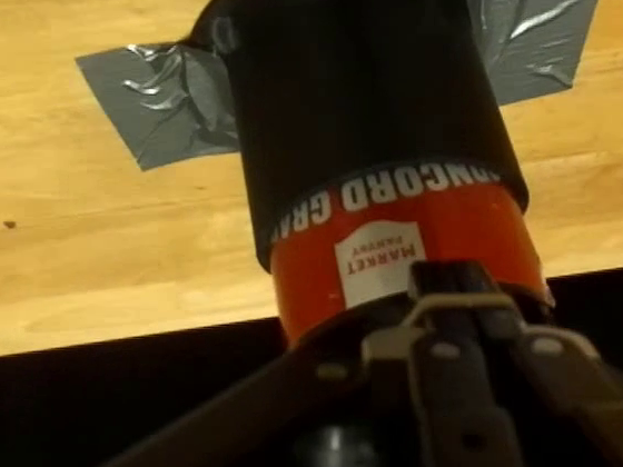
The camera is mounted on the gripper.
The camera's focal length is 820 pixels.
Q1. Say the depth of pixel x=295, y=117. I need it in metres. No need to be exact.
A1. Approximately 0.22 meters

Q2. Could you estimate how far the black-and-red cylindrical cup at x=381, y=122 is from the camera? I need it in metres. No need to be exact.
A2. Approximately 0.21 meters

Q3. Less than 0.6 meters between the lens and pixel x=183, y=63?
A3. Yes

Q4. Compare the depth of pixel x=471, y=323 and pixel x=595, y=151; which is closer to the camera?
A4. Pixel x=471, y=323

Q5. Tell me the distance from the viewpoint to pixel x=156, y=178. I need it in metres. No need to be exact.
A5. Approximately 0.32 meters

